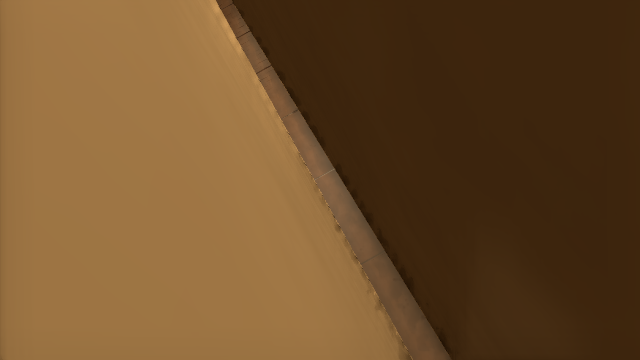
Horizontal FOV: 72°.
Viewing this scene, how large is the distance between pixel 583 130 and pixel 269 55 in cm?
241.5

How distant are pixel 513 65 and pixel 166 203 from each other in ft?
0.603

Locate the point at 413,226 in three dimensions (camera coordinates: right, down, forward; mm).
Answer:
(156, 78, 737)

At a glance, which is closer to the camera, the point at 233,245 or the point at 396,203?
the point at 233,245

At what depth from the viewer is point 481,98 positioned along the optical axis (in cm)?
24.5

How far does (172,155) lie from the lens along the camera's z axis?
7.2 cm

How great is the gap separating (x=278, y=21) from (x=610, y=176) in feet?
3.202

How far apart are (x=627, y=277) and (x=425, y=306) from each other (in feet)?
4.120

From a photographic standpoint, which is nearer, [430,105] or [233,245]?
[233,245]

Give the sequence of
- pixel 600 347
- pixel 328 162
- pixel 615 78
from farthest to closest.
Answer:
pixel 328 162
pixel 600 347
pixel 615 78

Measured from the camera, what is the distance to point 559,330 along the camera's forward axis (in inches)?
12.79

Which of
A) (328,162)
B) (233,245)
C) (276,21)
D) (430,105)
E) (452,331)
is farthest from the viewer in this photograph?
(328,162)

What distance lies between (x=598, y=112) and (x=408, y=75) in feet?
0.638

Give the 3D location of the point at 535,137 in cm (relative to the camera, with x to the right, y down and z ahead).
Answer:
(10.4, -2.0, 21.2)

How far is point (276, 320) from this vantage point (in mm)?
79

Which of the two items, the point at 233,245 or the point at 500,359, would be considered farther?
the point at 500,359

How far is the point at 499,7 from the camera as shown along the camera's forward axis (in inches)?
7.25

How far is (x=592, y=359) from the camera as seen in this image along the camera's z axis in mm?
293

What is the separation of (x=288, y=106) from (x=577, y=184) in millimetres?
2499

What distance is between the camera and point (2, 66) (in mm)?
38

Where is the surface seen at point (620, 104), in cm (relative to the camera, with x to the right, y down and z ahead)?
(10.1, -2.5, 14.8)

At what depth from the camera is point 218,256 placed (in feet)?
0.219

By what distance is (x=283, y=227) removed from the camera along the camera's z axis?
0.510 ft
